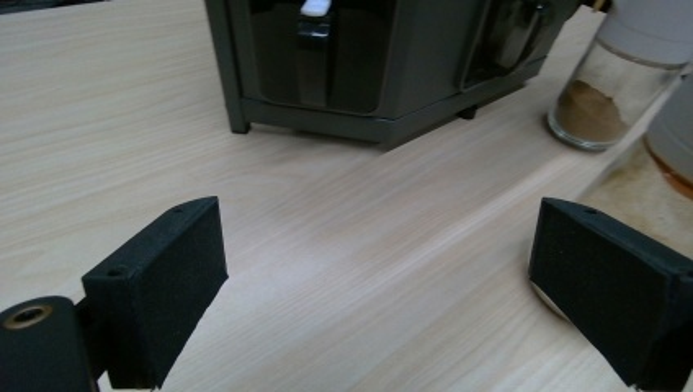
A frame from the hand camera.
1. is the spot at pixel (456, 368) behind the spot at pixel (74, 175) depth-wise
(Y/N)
N
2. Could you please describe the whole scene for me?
A pale wood-grain surface fills most of the view, with a black appliance standing at the top. Clear containers with light-coloured lids and brownish contents are on the right. Two dark gripper fingers reach in from the lower left and lower right.
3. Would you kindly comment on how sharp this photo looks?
The photo looks rather soft and slightly blurry.
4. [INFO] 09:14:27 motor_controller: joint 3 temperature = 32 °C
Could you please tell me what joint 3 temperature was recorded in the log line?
32 °C
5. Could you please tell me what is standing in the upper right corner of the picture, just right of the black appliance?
A clear jar of brown powder
